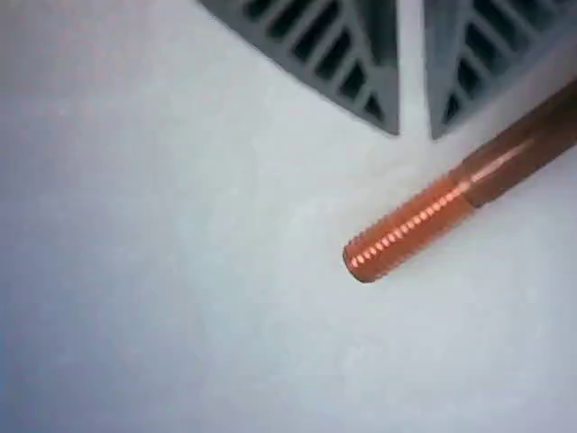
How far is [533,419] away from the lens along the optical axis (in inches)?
6.26

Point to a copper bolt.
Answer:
(451, 203)
